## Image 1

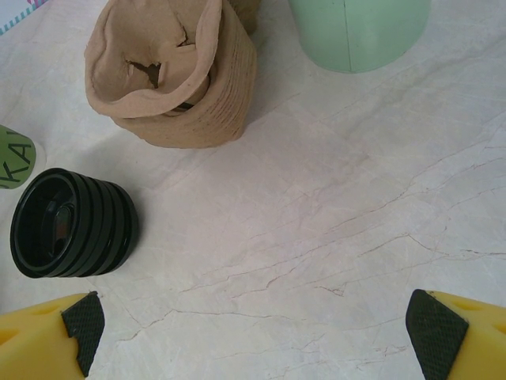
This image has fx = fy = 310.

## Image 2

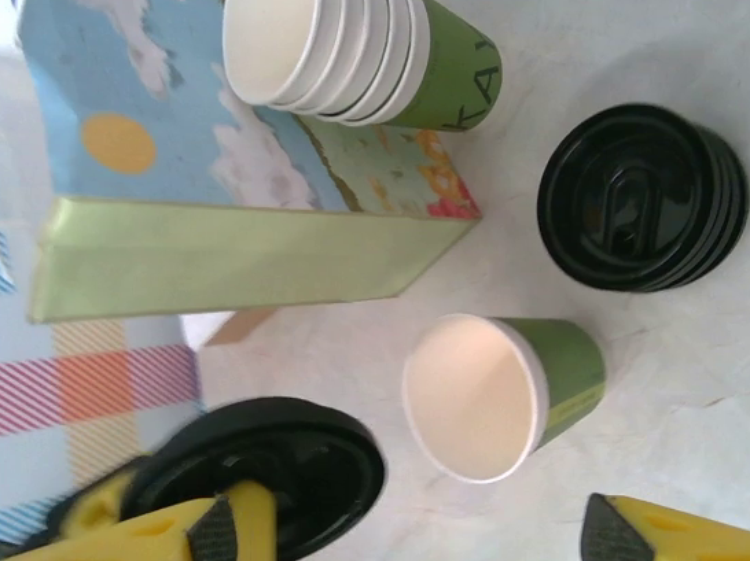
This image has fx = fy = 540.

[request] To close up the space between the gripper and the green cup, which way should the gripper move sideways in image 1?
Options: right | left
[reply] left
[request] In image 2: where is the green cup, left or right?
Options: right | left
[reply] right
